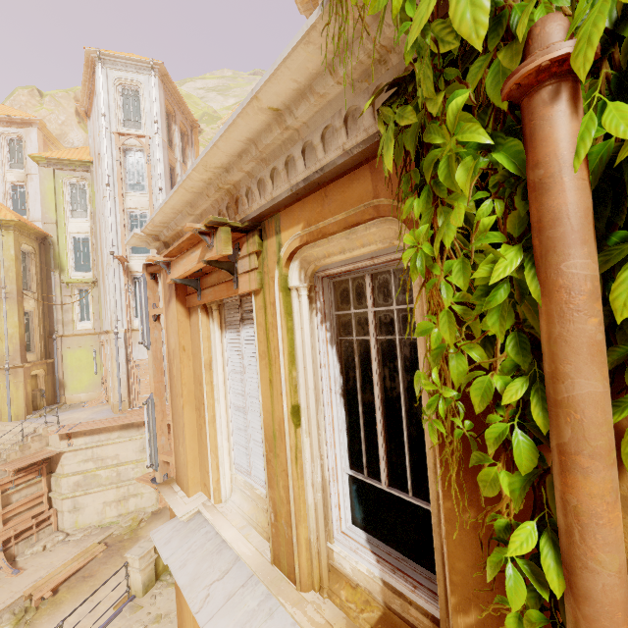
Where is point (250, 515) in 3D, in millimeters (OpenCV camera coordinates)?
(-876, 2790, 4344)

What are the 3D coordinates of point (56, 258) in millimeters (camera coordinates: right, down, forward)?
(-17624, -3793, 21484)

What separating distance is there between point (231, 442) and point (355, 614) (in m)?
2.75

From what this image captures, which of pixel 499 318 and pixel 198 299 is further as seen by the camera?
pixel 198 299

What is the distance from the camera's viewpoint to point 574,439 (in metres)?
0.96

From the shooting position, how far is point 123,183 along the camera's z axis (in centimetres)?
1870

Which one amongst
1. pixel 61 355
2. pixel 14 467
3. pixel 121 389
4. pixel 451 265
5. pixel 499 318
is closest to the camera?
pixel 499 318

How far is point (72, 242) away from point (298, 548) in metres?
26.7

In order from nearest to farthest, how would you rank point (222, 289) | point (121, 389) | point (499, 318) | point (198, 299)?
point (499, 318), point (222, 289), point (198, 299), point (121, 389)

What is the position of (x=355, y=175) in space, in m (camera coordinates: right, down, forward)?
(0.32, -1.05, 2.38)

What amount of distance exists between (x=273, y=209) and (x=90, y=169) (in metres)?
26.5

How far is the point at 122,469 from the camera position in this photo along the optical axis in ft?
52.5

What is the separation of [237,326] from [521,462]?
3.95m

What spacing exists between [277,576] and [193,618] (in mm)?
2791

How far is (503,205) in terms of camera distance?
116cm

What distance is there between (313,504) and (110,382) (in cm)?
2123

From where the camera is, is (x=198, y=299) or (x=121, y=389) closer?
(x=198, y=299)

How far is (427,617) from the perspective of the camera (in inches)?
91.9

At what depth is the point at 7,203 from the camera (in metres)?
25.3

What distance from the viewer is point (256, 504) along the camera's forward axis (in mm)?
4277

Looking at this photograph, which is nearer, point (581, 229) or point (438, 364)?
point (581, 229)

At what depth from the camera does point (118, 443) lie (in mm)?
16062

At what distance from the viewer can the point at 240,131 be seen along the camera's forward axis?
2611mm
